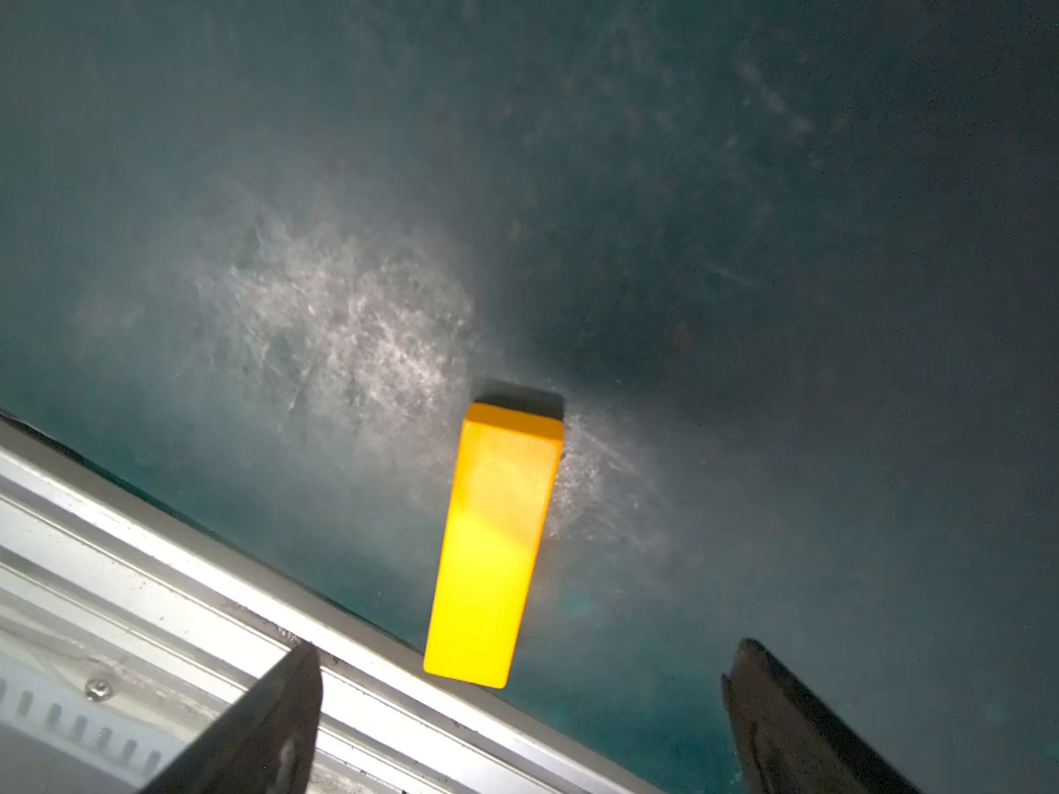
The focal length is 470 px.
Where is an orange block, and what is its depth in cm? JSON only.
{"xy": [499, 548], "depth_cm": 14.6}
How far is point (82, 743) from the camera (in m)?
0.21
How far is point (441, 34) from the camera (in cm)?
11.5
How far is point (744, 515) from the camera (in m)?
0.16
